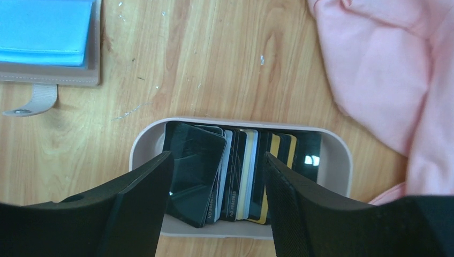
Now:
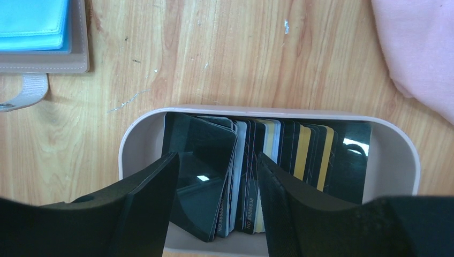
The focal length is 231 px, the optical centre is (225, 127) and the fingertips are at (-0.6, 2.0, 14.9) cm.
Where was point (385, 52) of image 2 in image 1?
[331, 83]
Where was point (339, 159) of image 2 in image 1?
[300, 160]
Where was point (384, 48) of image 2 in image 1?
[330, 80]
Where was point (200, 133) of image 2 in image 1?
[196, 138]
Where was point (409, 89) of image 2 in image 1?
[347, 110]
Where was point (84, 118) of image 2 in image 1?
[89, 125]
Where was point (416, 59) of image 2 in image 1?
[350, 89]
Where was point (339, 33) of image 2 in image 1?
[300, 68]
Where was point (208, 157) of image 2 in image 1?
[202, 158]
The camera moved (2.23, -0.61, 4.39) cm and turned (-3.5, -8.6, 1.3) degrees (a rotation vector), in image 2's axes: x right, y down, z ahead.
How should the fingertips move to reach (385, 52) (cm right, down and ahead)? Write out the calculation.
Match in image 1: (331, 83)
Lens distortion: small
Without the rotation = (331, 83) rotated by (3.5, 8.6, -1.3) degrees = (377, 61)
Shift in y = 61 − 52 = 9 px, too small to triangulate
Estimated depth ≈ 15.8 cm
Right of the camera ≈ 11.1 cm
Down from the camera ≈ -5.2 cm
Offset = (right, down, depth) − fingertips = (11.1, -5.2, 15.8) − (-0.6, 2.0, 14.9) = (11.7, -7.2, 0.9) cm
Is that point where the fingertips would close? no
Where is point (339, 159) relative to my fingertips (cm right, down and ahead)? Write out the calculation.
Match in image 1: (300, 160)
Lens distortion: small
Without the rotation = (300, 160) rotated by (3.5, 8.6, -1.3) degrees = (341, 145)
Shift in y = 145 − 159 = -14 px
Pixels from centre = 145 − 127 = 18 px
Depth = (focal length × move down − pixels from centre × move ahead) / shift = (231 × (-0.61) − 18 × 4.39) / (-14) = (-140.91 − 79.02) / (-14) = -219.93 / (-14) = 15.7 cm
Right of the camera ≈ 7.9 cm
Down from the camera ≈ 2.2 cm
Offset = (right, down, depth) − fingertips = (7.9, 2.2, 15.7) − (-0.6, 2.0, 14.9) = (8.5, 0.2, 0.8) cm
Is that point where the fingertips would close? no
